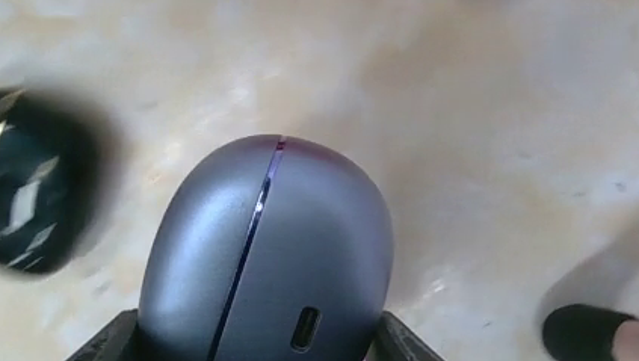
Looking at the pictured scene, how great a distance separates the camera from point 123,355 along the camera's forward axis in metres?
0.11

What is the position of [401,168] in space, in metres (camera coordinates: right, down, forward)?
(0.024, -0.003, 0.197)

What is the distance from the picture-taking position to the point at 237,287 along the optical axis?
4.66 inches

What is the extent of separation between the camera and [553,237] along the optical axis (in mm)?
198

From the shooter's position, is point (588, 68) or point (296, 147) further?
point (588, 68)

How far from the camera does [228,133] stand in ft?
0.65

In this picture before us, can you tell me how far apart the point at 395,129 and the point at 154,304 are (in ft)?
0.33

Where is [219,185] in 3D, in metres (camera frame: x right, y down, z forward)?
(-0.018, 0.001, 0.119)

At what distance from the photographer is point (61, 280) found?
0.680 feet

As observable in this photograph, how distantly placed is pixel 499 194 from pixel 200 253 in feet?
0.36

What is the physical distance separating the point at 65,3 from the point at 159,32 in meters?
0.03

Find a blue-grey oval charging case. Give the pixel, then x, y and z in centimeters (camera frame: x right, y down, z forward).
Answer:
[265, 286], at (-1.0, 1.9, 11.9)

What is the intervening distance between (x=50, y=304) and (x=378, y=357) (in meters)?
0.13

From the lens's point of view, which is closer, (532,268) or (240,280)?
(240,280)

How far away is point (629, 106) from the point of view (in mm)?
192

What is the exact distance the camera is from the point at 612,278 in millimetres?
199

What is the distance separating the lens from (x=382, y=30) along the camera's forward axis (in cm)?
19.2
